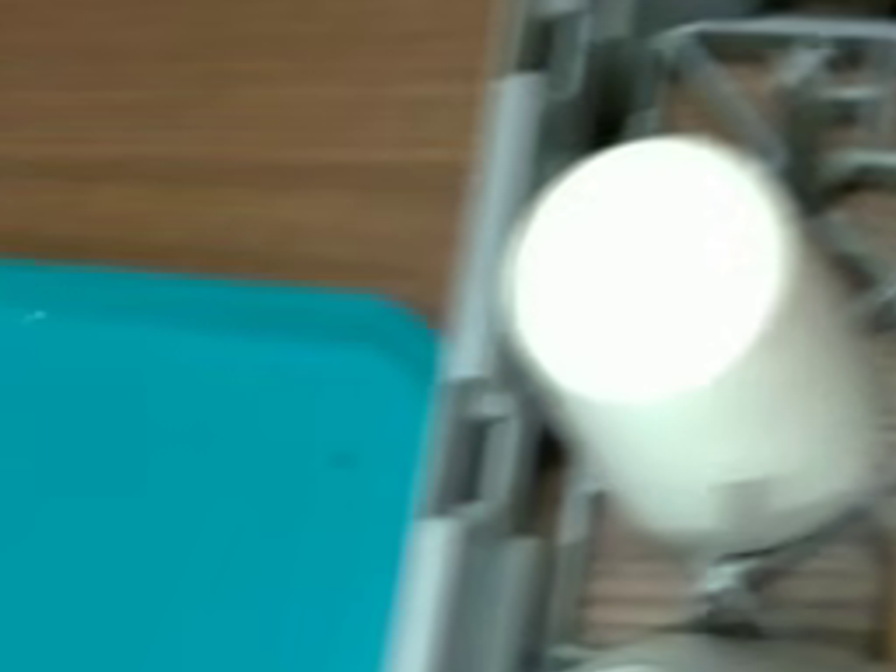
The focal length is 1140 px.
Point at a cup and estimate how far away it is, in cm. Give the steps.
Location: (677, 316)
Opposite edges: (557, 423), (828, 270)
Apparent size = sqrt((828 - 557)^2 + (423 - 270)^2) = 311 px
True size: about 6.2 cm
Depth = focal length * true size / apparent size = 1140 * 6.2 / 311 = 22.7 cm
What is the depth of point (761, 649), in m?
0.23
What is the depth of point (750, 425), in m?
0.22
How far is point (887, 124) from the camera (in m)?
0.30
